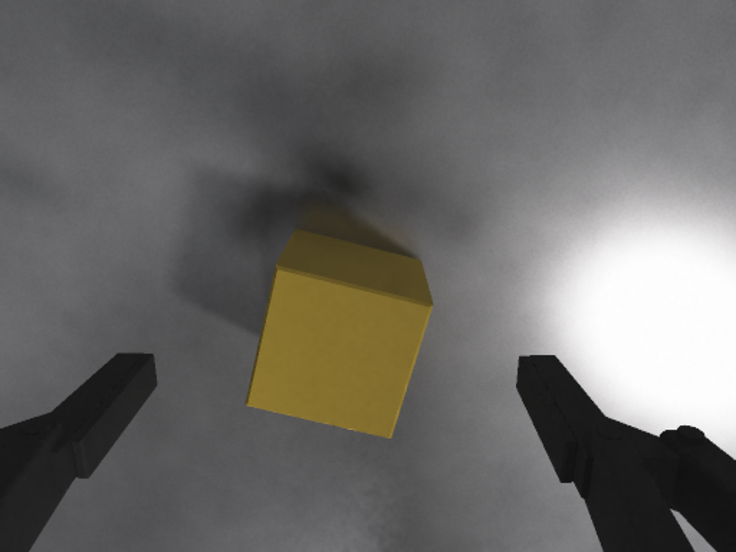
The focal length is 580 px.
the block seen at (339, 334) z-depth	17 cm
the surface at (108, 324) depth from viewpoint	22 cm
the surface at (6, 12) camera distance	19 cm
